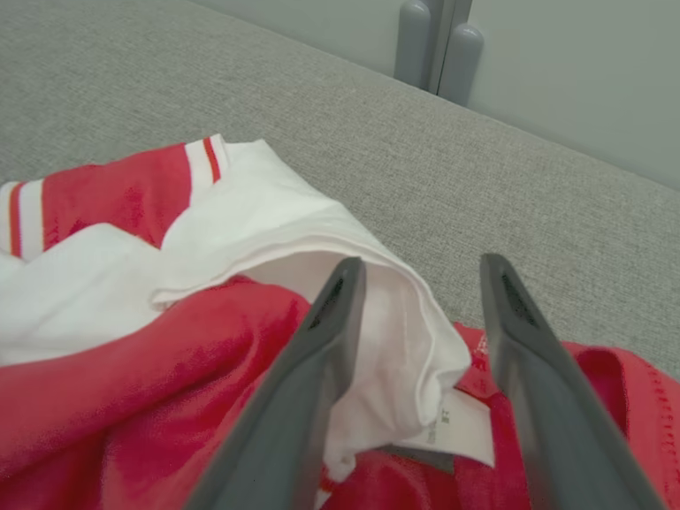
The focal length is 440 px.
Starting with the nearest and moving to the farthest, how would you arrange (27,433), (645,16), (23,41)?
(27,433) → (23,41) → (645,16)

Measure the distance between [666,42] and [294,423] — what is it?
0.50m

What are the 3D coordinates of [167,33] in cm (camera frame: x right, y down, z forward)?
(-10.7, -13.9, 28.2)

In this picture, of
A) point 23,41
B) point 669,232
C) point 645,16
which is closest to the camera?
point 669,232

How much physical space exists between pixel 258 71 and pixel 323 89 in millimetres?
40

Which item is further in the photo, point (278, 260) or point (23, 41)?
point (23, 41)

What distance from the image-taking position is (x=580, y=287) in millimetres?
193

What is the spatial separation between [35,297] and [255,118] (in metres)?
0.13

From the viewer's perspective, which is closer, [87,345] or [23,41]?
[87,345]

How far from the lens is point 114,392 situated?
12.5 cm

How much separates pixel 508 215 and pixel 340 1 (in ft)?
1.54

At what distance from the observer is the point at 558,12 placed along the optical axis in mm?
410

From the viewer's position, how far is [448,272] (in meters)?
0.19

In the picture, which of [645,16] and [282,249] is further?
[645,16]

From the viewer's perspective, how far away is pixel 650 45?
0.38 metres

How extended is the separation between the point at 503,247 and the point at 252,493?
0.556ft

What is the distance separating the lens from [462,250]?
0.20 m

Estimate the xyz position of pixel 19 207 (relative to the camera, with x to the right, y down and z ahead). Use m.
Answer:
(-0.129, -0.020, 0.193)

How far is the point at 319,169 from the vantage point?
0.22 metres

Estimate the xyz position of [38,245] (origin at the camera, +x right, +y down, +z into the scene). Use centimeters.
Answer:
(-11.5, -0.4, 18.5)

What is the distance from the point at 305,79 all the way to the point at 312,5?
39.3 centimetres

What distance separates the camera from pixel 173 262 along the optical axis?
0.530 feet

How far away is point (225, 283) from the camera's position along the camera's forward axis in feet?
0.48
